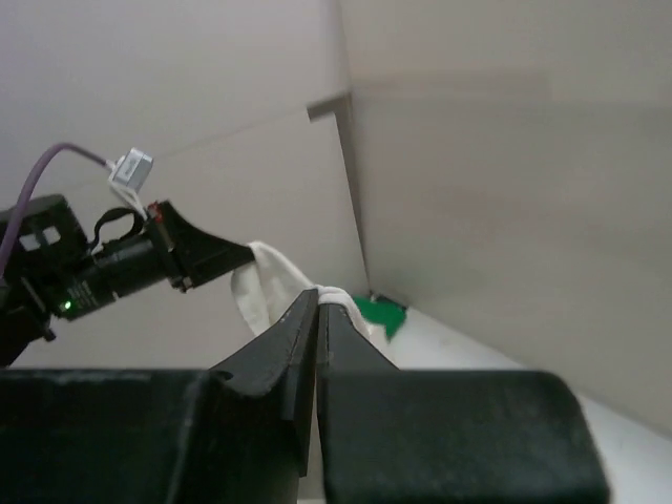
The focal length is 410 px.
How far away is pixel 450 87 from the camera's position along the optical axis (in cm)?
73.4

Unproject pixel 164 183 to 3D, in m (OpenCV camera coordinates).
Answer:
(-0.320, -0.140, 0.761)

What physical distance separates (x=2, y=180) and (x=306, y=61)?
593 mm

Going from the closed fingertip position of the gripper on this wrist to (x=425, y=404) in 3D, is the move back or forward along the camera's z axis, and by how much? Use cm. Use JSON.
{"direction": "back", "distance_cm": 11.6}

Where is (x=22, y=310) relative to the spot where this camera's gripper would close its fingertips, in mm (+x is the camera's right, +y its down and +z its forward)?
(-276, 30, 216)

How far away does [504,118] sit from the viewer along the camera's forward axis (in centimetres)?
67.9

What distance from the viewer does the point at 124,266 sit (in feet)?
1.320

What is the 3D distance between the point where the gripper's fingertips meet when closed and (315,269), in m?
0.914

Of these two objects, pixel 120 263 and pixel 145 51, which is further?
pixel 145 51

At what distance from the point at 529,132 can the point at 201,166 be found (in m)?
0.591

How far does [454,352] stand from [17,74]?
37.55 inches

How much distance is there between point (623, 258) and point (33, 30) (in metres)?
0.945

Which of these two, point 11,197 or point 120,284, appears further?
point 11,197

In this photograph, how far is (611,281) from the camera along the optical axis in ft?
2.159

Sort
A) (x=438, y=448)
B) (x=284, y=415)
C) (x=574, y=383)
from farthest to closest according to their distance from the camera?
(x=574, y=383) → (x=284, y=415) → (x=438, y=448)

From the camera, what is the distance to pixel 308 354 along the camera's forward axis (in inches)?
4.04

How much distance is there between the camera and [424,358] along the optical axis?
952 mm

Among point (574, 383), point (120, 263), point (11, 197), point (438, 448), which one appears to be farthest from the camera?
point (574, 383)

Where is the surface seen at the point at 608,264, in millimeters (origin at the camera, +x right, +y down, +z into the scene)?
(434, 9, 650)

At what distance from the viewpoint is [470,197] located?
2.633 feet

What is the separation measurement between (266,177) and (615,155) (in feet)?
2.081

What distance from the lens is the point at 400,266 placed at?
1.069 m

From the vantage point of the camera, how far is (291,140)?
0.906 m

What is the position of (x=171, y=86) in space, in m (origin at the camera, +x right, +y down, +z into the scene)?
(-0.292, -0.305, 0.724)

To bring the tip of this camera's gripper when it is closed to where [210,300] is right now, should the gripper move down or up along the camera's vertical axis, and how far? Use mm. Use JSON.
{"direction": "down", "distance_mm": 75}

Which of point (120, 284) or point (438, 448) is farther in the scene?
point (120, 284)

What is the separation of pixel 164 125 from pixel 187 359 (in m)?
0.484
